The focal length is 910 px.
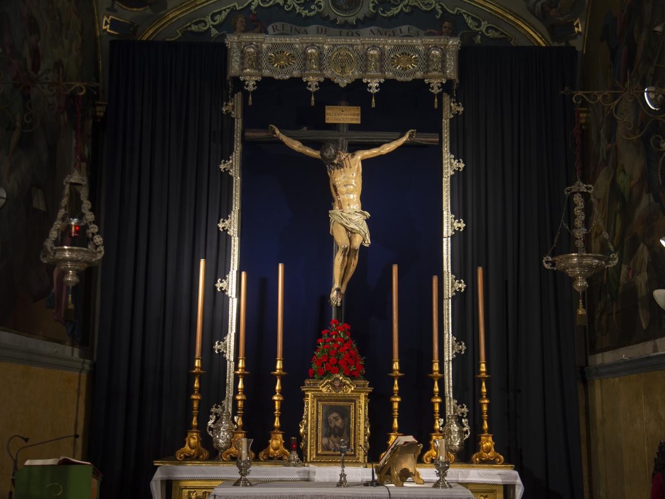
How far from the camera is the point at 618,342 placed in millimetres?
7917

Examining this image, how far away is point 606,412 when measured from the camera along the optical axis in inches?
325

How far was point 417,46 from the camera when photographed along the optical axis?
30.0 feet

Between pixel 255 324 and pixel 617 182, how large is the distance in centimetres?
365

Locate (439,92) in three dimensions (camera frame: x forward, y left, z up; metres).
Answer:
(9.26, -1.10, 1.61)

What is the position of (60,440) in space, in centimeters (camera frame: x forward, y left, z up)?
(819, 245, -172)

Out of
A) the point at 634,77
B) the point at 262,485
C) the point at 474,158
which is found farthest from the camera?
the point at 474,158

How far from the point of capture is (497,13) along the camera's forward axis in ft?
31.4

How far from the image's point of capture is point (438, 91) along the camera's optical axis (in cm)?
914

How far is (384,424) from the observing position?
340 inches

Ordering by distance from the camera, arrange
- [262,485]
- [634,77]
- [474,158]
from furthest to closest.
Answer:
[474,158] > [634,77] > [262,485]

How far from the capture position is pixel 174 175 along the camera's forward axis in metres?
8.93

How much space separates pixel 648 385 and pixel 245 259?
155 inches

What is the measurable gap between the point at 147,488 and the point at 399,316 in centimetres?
286

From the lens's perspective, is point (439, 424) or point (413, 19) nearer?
point (439, 424)

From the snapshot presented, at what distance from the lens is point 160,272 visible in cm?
873

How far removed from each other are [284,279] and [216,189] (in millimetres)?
1113

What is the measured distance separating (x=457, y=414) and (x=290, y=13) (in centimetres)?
451

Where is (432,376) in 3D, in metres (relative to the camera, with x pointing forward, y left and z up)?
(7.80, -0.86, -1.10)

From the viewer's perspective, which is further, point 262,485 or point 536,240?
point 536,240

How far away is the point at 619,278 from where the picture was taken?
26.4 feet

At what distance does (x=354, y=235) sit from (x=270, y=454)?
2120 mm

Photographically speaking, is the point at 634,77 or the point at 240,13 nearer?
the point at 634,77
